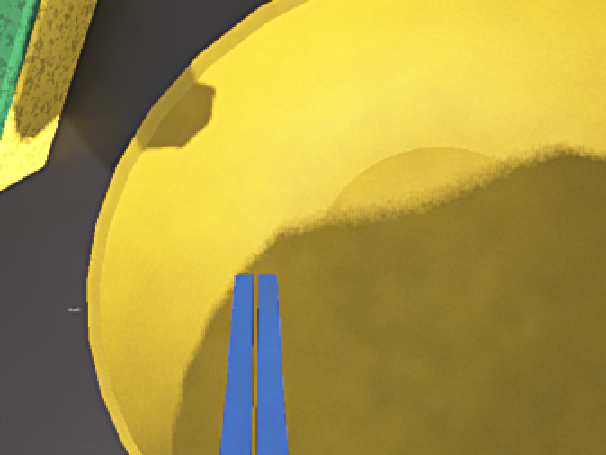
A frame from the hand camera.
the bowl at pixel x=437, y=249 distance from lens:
0.180 metres
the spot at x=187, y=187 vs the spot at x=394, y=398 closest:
the spot at x=187, y=187
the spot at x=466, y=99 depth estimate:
0.160 metres
